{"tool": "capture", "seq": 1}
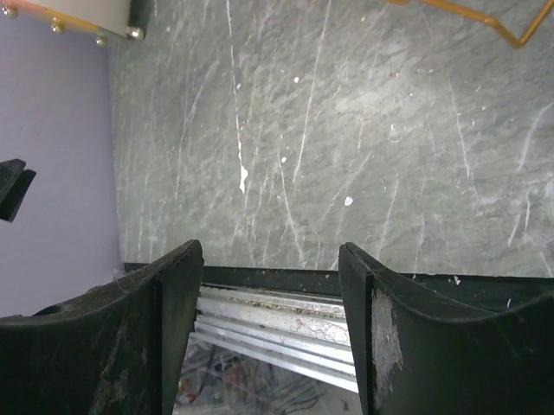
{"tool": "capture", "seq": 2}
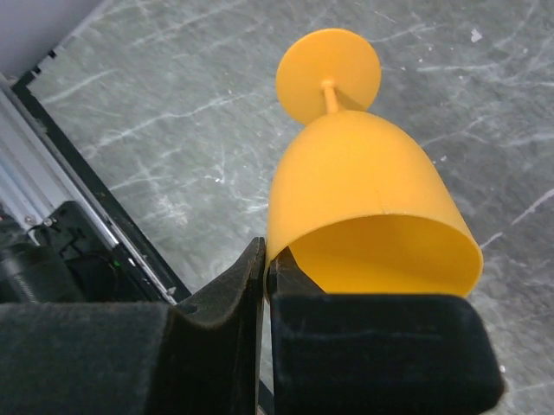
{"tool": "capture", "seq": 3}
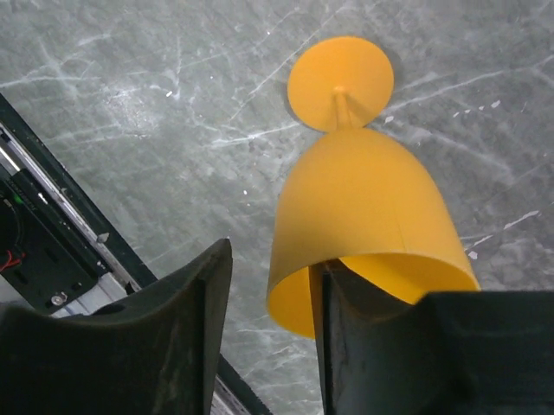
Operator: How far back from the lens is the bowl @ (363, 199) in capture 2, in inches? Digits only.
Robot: 4.3
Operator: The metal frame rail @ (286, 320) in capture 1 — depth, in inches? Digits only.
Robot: 16.6
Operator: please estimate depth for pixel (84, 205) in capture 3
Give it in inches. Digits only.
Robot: 11.9
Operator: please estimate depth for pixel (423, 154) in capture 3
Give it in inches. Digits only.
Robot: 10.8
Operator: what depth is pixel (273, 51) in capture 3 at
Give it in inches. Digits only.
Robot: 10.1
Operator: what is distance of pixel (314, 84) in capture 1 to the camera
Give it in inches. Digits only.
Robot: 15.0
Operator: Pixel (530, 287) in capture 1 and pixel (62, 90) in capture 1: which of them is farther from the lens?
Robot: pixel (62, 90) in capture 1
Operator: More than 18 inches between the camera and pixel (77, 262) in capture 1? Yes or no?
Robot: Yes
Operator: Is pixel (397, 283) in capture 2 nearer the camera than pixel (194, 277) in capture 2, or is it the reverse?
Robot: pixel (397, 283) in capture 2
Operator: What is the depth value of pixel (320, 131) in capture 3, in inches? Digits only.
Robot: 10.7
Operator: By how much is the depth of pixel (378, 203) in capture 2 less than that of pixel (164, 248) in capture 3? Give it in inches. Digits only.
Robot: 7.8
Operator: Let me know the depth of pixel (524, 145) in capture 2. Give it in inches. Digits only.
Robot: 14.1
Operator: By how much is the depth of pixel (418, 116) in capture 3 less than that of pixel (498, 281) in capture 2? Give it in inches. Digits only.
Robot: 3.9
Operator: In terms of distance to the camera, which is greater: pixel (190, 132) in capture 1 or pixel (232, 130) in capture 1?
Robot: pixel (190, 132) in capture 1
